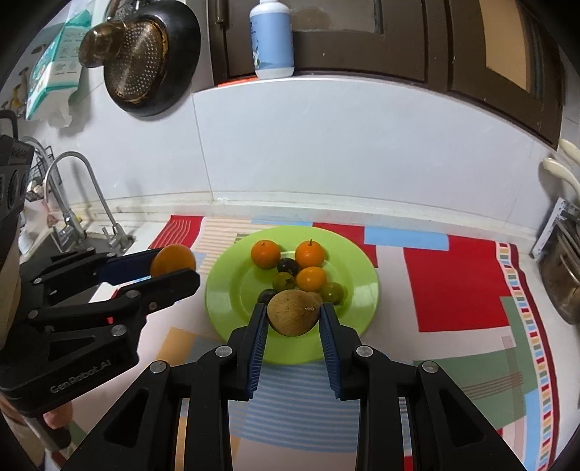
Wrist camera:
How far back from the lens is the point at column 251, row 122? Approximately 11.3 in.
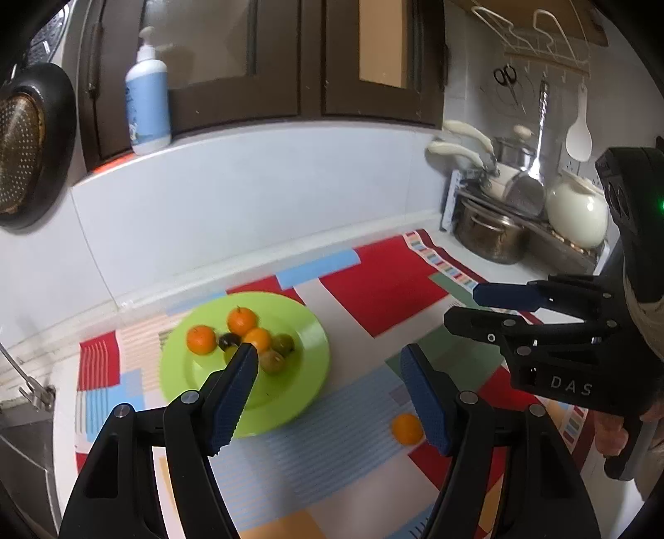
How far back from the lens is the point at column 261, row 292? Approximately 14.6 in.
